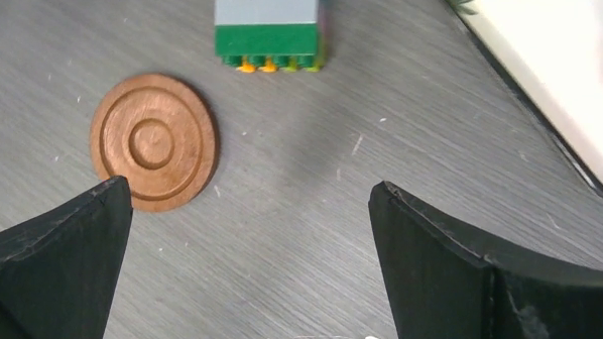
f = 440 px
Sideways move to line up with the strawberry-print tray at 553,20, please. Report lengths in cm. Tell me briefly.
Something like 19.7 cm right.
how far forward along the tool axis is the darker coaster at 154,145 relative to the finger tips
Report lengths in cm. Tell me briefly.
About 13.7 cm, forward only.
The darker coaster at 154,145, left of the hand or right of it? Tell me briefly.
The darker coaster at 154,145? left.
